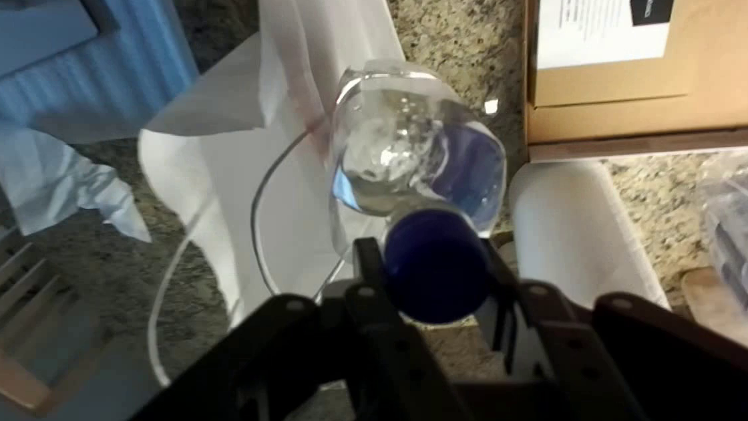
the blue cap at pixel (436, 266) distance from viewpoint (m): 0.139
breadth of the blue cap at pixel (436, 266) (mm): 29
